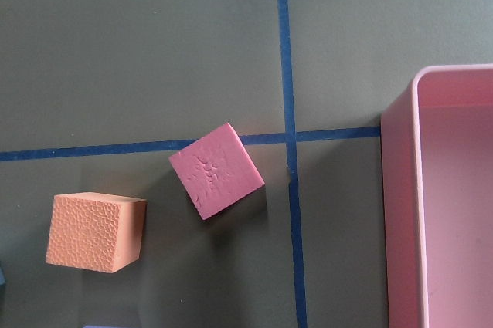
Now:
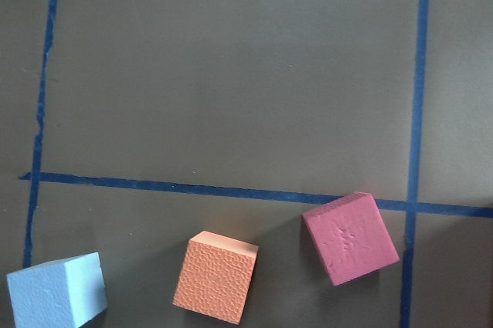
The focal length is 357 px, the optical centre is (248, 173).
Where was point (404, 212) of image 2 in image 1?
[284, 144]
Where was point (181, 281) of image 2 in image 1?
[51, 238]
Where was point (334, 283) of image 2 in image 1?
[203, 217]
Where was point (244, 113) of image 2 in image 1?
[114, 67]
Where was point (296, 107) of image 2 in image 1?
[165, 54]
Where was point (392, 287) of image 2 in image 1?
[281, 220]
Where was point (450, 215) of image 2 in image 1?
[329, 140]
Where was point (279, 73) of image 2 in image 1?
[143, 22]
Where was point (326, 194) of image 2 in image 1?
hidden
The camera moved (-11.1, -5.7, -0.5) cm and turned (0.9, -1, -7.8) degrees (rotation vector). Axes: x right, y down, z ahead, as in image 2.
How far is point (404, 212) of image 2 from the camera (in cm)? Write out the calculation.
Same point in image 1: (284, 144)
Lens distortion: small
Corrected for the turn = (284, 144) rotated by (-0.9, 1, 7.8) degrees = (293, 155)
Parallax in x = 293 - 404 = -111 px
Pixels from centre = 293 - 248 = 45 px
Depth = (focal length * move right - pixels from centre * move ahead) / parallax = (357 * (-11.1) - 45 * (-0.5)) / (-111) = (-3962.7 - (-22.5)) / (-111) = -3940.2 / (-111) = 35.5 cm
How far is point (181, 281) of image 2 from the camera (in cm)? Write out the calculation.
Same point in image 1: (51, 238)
Lens distortion: small
Corrected for the turn = (51, 238) rotated by (-0.9, 1, 7.8) degrees = (51, 216)
Parallax in x = 51 - 181 = -130 px
Pixels from centre = 51 - 248 = -197 px
Depth = (focal length * move right - pixels from centre * move ahead) / parallax = (357 * (-11.1) - (-197) * (-0.5)) / (-130) = (-3962.7 - 98.5) / (-130) = -4061.2 / (-130) = 31.2 cm
